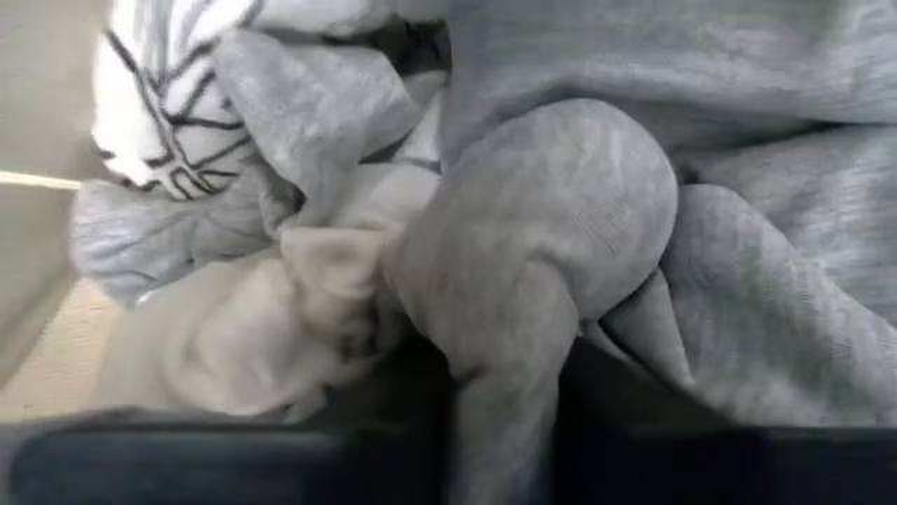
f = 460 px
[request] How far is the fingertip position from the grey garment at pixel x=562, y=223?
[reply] 0.041 metres
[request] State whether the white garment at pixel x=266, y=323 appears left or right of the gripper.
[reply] Left
